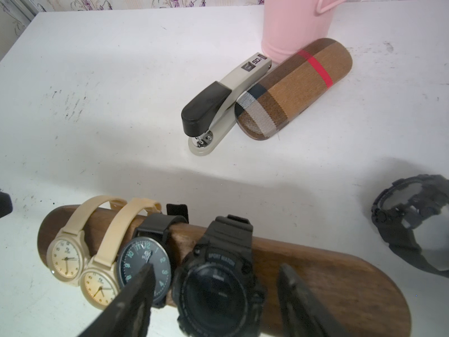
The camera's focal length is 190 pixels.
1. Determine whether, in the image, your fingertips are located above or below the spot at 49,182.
Below.
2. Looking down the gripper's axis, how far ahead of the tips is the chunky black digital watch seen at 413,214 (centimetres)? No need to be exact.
6 cm.
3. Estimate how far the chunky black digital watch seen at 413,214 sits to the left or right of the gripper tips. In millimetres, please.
Right by 156 mm.
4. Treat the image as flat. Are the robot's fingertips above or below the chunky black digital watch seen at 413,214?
Below.
